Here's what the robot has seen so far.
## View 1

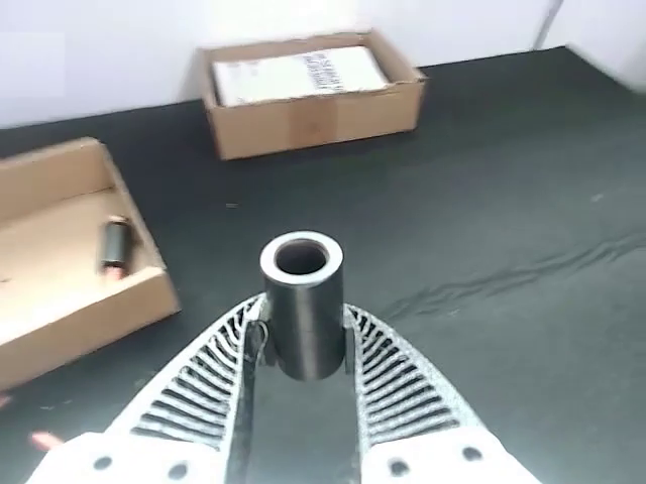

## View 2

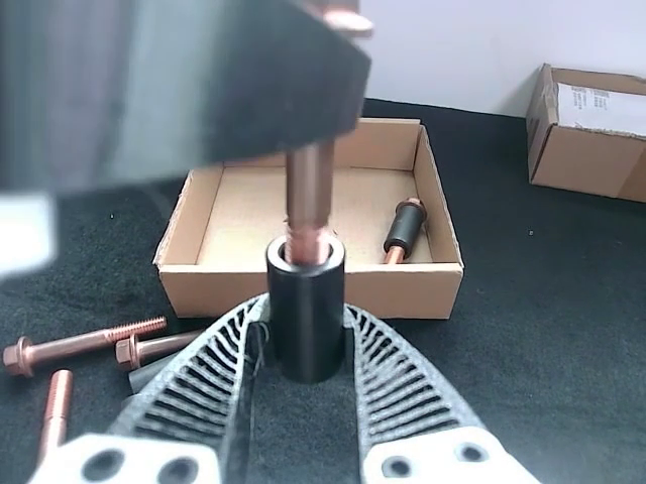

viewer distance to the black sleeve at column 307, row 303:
10.7 cm
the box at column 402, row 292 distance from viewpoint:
24.4 cm
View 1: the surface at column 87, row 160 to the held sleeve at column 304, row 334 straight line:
31.6 cm
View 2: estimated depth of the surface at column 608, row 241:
31.0 cm
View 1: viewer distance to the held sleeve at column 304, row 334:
11.4 cm
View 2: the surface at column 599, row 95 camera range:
36.1 cm
